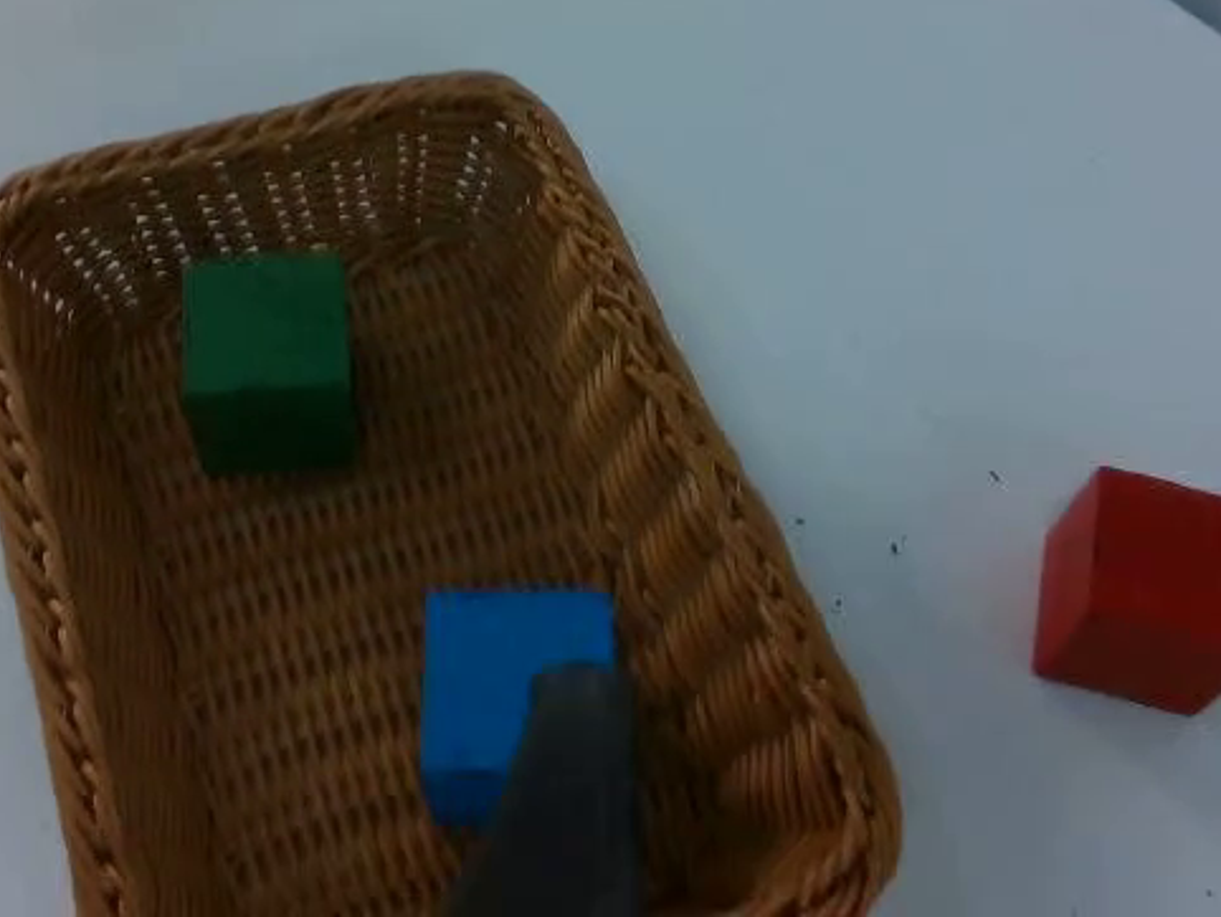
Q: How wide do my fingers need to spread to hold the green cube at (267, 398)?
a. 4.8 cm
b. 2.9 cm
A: a.
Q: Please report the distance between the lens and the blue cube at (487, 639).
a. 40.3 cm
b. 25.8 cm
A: a.
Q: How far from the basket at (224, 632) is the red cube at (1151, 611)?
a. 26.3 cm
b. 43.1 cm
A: a.
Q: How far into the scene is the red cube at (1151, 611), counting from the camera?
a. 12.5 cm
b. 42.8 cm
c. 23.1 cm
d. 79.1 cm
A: b.
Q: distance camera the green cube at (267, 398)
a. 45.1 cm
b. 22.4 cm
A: a.
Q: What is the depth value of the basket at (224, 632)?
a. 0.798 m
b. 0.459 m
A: b.
